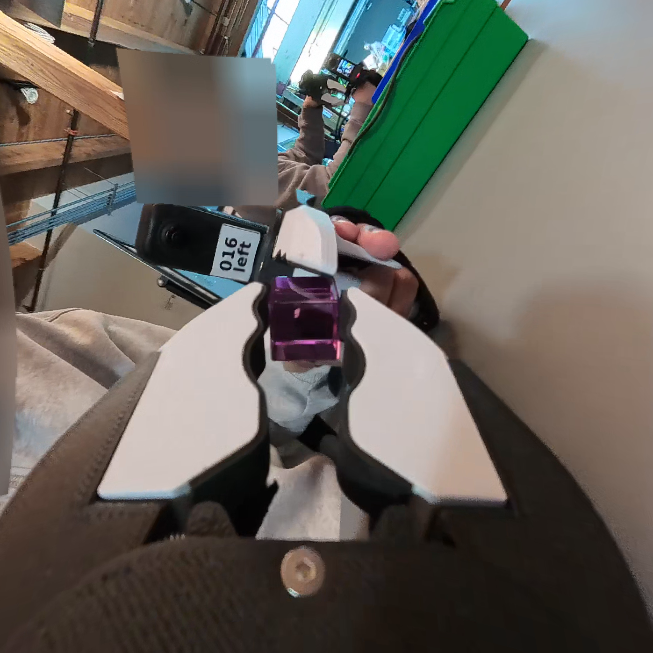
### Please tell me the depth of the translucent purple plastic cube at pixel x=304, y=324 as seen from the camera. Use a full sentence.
The distance from the camera to the translucent purple plastic cube at pixel x=304, y=324 is 0.131 meters.

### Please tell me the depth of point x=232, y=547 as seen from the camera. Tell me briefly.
The distance from the camera to point x=232, y=547 is 0.053 meters.

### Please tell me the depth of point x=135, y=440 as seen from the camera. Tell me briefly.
The distance from the camera to point x=135, y=440 is 0.071 meters.

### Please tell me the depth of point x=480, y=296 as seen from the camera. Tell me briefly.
The distance from the camera to point x=480, y=296 is 0.240 meters.

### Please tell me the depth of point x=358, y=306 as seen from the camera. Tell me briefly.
The distance from the camera to point x=358, y=306 is 0.117 meters.

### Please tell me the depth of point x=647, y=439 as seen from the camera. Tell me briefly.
The distance from the camera to point x=647, y=439 is 0.120 meters.

